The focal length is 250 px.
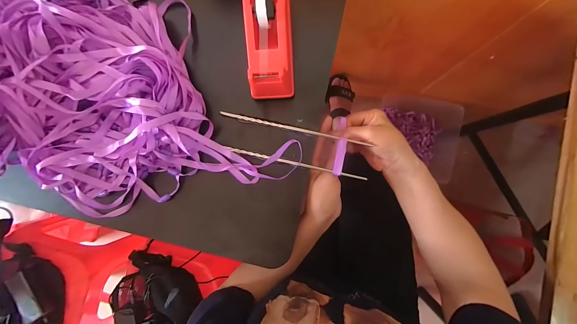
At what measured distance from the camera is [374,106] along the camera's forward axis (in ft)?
3.627

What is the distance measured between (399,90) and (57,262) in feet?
4.047

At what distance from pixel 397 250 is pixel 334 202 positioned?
15.33 inches

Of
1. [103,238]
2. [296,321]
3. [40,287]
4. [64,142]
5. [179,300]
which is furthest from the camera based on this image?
[103,238]

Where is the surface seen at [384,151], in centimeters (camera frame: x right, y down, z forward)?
(13.4, -1.5, 34.7)

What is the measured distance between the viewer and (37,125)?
13.30 inches

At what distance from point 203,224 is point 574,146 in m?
0.538

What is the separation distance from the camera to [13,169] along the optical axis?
0.374m

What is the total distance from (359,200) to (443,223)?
331mm

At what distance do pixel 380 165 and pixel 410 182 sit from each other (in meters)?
0.048

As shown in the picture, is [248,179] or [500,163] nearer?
[248,179]

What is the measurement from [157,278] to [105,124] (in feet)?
1.486

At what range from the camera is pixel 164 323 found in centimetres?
64.0

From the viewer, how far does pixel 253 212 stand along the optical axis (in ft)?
1.173

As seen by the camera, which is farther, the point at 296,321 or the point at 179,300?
the point at 179,300

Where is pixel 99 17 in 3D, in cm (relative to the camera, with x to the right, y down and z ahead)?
(-25.9, -19.9, 34.2)

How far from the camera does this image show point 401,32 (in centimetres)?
60.9

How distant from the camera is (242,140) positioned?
36.7 centimetres

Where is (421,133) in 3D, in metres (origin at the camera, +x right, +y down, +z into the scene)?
(0.568, -0.121, 1.060)

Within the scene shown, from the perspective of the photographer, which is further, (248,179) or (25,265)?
(25,265)

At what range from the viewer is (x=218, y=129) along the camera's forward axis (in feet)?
1.242

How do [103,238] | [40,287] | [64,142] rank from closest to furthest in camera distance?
[64,142]
[40,287]
[103,238]

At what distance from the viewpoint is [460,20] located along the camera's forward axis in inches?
21.62
